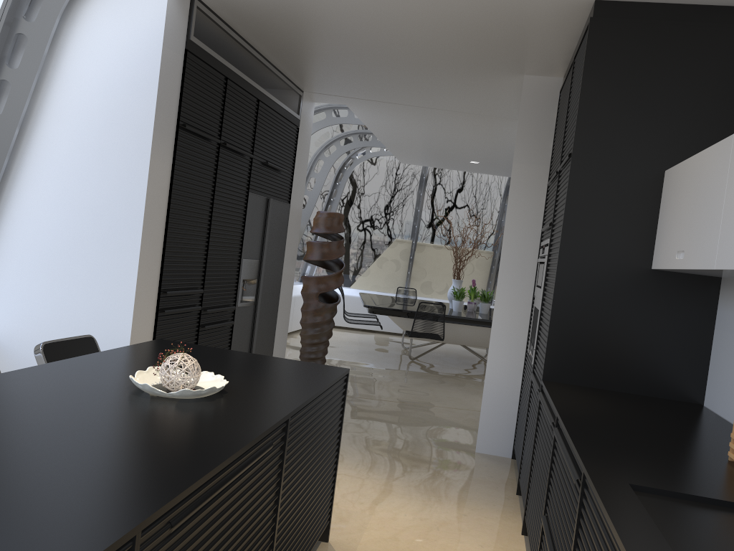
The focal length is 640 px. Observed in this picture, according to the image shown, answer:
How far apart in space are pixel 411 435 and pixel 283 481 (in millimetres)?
3102

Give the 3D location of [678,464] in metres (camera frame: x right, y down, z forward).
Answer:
(1.03, 0.62, 2.09)

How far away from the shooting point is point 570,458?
87.0 inches

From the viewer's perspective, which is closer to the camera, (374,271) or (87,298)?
(87,298)

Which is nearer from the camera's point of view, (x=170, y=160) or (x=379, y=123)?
(x=170, y=160)

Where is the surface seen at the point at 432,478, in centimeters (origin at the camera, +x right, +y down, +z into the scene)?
(43, 134, 418)

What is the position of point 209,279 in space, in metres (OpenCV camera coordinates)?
(-1.17, 0.03, 4.72)

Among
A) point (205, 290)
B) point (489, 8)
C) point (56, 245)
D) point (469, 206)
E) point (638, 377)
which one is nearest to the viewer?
point (638, 377)

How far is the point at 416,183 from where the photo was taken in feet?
37.3

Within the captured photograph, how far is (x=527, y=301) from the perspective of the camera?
15.8 ft

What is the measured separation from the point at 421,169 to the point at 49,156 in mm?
7935

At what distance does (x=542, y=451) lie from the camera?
3055mm

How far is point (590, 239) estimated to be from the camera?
3379mm

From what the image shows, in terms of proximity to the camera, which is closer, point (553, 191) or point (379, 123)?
point (553, 191)

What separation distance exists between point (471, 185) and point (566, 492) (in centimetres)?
949

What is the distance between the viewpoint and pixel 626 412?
112 inches

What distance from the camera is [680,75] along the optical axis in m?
3.29

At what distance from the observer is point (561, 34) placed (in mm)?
3908

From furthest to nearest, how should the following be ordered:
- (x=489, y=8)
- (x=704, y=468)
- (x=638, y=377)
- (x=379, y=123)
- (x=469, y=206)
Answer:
(x=469, y=206) > (x=379, y=123) > (x=489, y=8) > (x=638, y=377) > (x=704, y=468)

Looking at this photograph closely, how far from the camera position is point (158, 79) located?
374 cm

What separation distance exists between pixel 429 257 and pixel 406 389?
5.14m

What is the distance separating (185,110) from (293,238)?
2523mm

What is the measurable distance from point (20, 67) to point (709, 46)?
3.90 m
